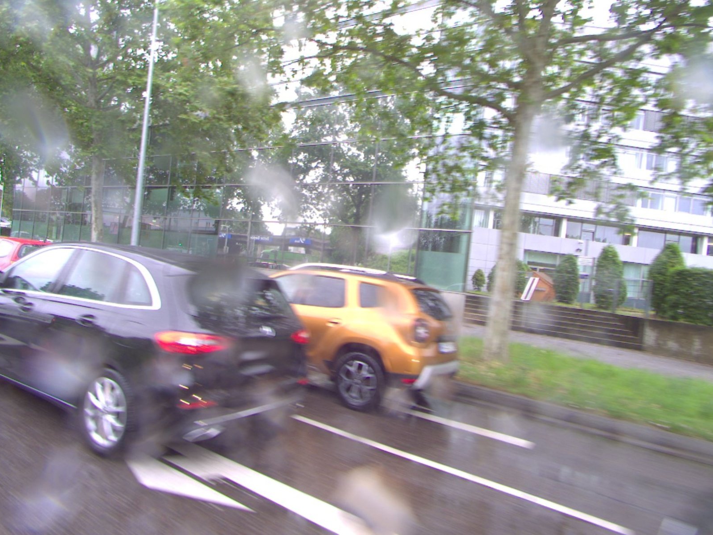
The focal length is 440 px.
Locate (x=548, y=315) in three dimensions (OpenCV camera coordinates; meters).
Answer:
(7.44, 1.80, 17.04)

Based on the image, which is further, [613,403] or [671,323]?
[671,323]

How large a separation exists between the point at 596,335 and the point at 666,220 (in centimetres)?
3669

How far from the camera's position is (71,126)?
50.9 feet

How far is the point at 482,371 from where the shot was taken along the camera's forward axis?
8.01 metres

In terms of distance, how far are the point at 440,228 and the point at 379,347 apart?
1859 cm

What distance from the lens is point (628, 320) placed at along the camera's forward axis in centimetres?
1559

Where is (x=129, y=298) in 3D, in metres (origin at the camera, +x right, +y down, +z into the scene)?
(-1.80, 0.24, 3.48)

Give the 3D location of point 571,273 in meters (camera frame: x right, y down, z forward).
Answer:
(10.72, 0.28, 21.92)

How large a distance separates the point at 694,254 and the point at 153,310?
46.1 meters

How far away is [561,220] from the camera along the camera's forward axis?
4421 centimetres

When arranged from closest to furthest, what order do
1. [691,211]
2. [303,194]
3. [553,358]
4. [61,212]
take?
[553,358], [303,194], [61,212], [691,211]

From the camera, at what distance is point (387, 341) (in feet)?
16.6

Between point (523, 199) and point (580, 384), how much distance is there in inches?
137

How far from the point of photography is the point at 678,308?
1452cm

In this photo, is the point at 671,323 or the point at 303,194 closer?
the point at 671,323

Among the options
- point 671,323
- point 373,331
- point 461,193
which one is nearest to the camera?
point 373,331

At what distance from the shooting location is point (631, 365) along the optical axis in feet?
36.7

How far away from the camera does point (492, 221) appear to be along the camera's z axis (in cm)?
4319

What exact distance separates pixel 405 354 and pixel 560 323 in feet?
44.5

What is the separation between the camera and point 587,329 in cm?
1604

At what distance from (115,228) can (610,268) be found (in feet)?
101

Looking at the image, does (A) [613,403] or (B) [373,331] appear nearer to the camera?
(B) [373,331]
